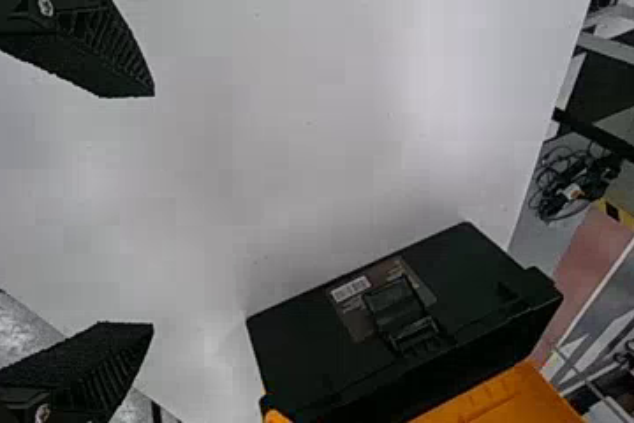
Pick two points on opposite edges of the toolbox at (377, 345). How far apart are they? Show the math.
Actual size ~ 33.2 cm
Edges: (267, 395), (541, 273)
Apparent size = sqrt((541 - 267)**2 + (395 - 273)**2) = 300 px
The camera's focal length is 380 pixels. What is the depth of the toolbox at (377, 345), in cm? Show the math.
Distance from the camera = focal length * actual size / apparent size = 380 * 33.2 / 300 = 42.1 cm
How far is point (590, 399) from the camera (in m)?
5.71
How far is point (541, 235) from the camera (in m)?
2.42
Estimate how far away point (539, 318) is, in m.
0.47
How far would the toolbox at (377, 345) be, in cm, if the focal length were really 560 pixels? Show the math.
Distance from the camera = focal length * actual size / apparent size = 560 * 33.2 / 300 = 62.0 cm
